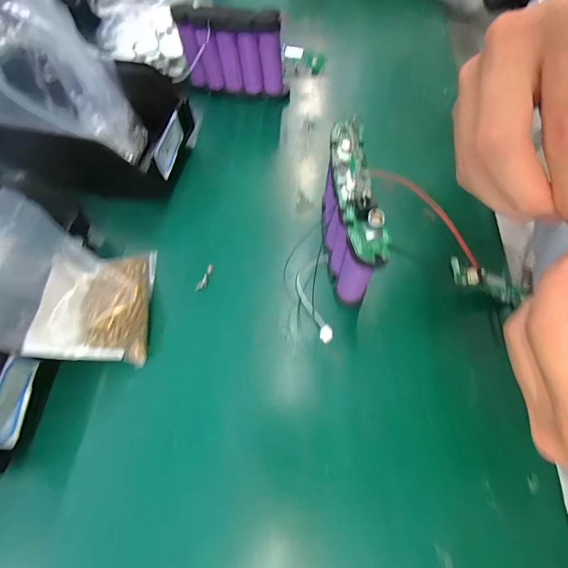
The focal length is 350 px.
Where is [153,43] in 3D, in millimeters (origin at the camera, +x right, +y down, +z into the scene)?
(-147, -272, 397)

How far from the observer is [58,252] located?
269mm

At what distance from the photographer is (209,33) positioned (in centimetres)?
34.0

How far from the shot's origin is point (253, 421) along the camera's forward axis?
1.727 feet

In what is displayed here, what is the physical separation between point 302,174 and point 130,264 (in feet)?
0.912

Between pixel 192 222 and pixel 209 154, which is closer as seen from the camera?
pixel 209 154

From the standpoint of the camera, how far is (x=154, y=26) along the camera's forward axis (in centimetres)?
41.0

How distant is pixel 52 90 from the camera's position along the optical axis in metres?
0.342

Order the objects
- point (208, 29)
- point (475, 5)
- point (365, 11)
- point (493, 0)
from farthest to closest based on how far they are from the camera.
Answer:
point (365, 11)
point (475, 5)
point (208, 29)
point (493, 0)

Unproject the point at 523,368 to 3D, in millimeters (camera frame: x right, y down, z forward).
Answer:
(113, 40, 166)

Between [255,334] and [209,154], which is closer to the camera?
[209,154]

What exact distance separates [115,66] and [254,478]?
1.637 ft

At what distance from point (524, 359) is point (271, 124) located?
14.29 inches

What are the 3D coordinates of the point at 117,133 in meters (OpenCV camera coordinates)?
(-0.137, -0.124, 0.290)

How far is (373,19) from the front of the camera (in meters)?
0.508

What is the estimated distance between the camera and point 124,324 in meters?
0.259

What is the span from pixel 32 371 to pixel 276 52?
0.354 m

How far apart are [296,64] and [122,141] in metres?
0.244

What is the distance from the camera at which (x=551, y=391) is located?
148 mm

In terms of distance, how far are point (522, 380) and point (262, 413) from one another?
0.422 meters

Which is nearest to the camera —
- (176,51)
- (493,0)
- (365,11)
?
(493,0)

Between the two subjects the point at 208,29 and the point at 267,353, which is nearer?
the point at 208,29

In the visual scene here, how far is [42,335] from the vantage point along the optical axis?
23.1 cm
